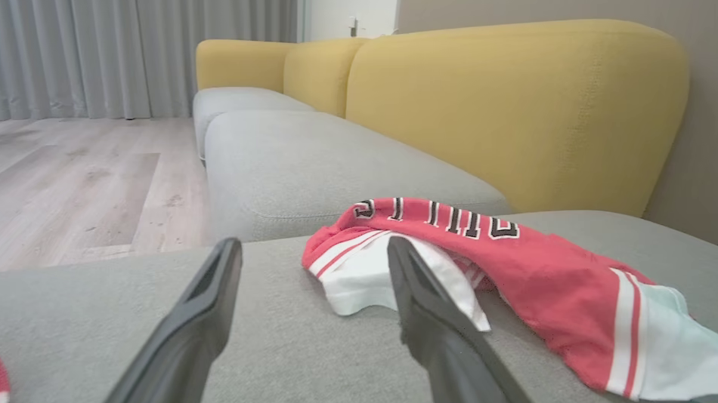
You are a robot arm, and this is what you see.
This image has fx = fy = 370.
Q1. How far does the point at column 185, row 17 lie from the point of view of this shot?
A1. 300.9 cm

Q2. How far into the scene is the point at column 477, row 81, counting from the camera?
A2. 92.9 cm

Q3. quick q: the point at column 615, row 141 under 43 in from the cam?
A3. yes

